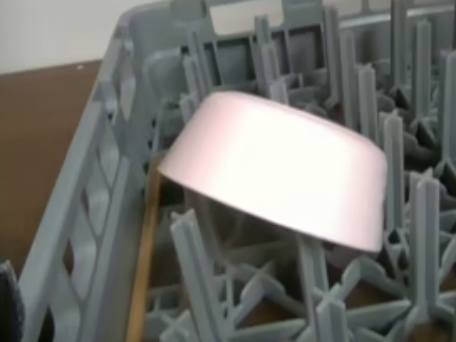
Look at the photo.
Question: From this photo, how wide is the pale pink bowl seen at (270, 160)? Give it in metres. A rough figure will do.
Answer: Just about 0.05m.

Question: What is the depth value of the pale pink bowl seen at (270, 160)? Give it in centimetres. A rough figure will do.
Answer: 24cm, roughly.

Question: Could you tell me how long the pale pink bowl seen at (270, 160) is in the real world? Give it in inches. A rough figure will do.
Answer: Maybe 4in.

